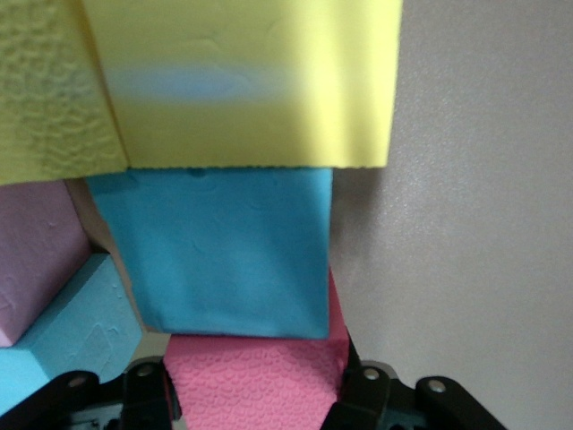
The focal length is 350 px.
1. Work out which of the surface at (80, 27) and the red block @ (255, 381) is closer to the camera.
Of the surface at (80, 27) and the red block @ (255, 381), the lower depth value goes to the surface at (80, 27).
2. Work out which of the surface at (341, 66) and the surface at (288, 262) is closer to the camera.
Of the surface at (341, 66) and the surface at (288, 262), the lower depth value goes to the surface at (341, 66).
3. Work out which of the surface at (550, 202) and the surface at (365, 45) is closer to the camera.
Of the surface at (550, 202) and the surface at (365, 45), the lower depth value goes to the surface at (365, 45).
